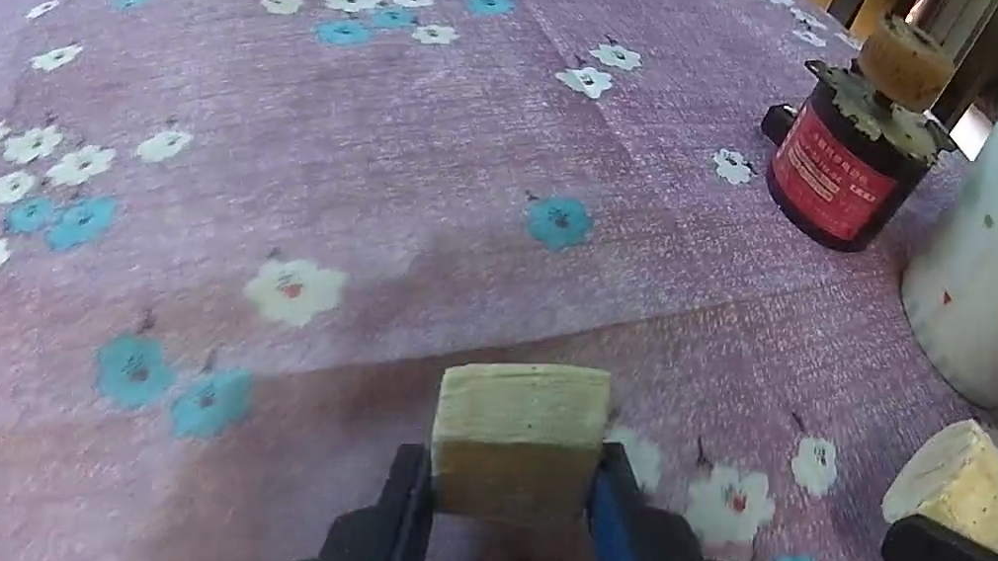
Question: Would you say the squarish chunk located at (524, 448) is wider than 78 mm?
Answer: No

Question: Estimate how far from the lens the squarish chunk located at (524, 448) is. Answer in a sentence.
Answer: I'd say 110 mm.

